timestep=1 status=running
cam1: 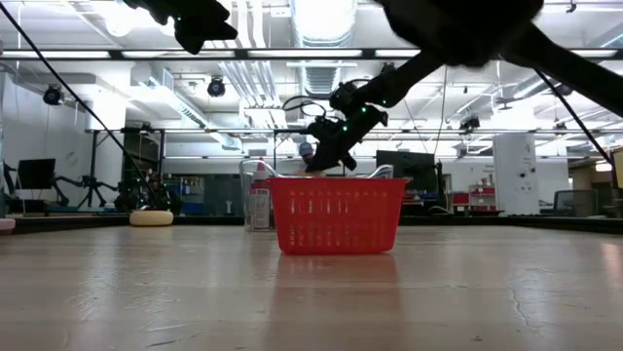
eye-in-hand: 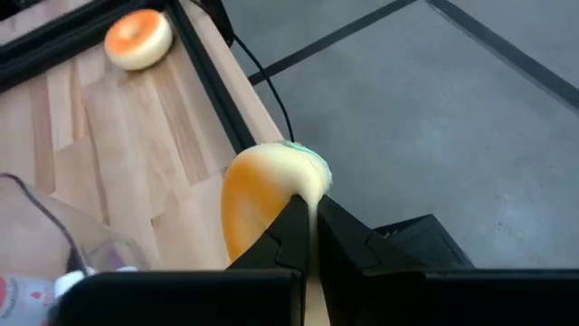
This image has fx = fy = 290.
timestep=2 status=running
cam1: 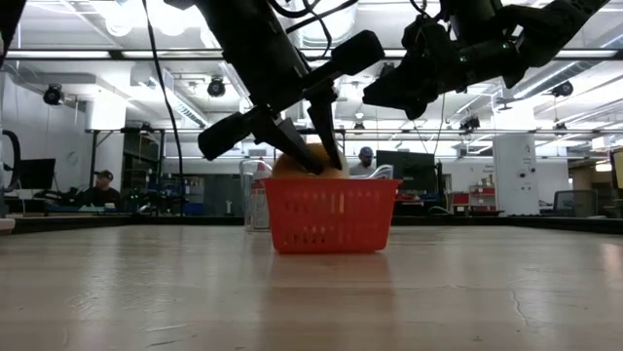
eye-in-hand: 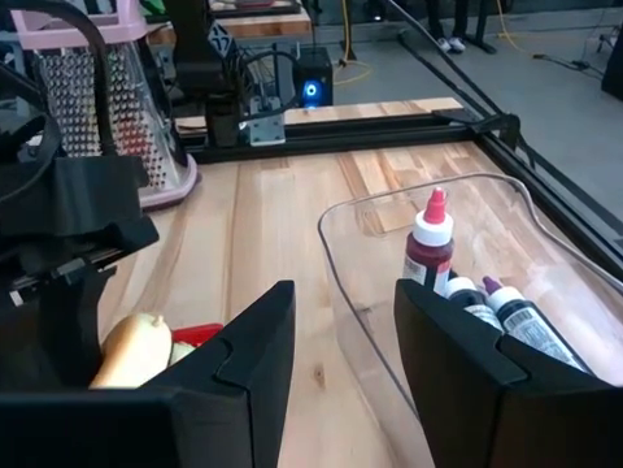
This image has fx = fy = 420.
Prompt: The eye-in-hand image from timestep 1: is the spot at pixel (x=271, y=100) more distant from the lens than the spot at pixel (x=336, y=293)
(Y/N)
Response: Y.

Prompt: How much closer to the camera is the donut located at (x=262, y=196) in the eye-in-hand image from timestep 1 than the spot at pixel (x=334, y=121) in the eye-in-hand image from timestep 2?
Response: 55.9 cm.

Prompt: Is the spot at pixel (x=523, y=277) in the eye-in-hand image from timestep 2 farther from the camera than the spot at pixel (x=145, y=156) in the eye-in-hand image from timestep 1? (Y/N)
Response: Y.

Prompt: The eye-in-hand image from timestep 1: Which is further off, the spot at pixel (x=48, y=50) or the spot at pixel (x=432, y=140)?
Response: The spot at pixel (x=432, y=140).

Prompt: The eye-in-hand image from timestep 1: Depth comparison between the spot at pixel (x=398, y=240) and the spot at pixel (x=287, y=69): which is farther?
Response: The spot at pixel (x=287, y=69).

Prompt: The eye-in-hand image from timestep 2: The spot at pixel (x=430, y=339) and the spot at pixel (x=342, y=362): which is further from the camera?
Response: The spot at pixel (x=342, y=362).

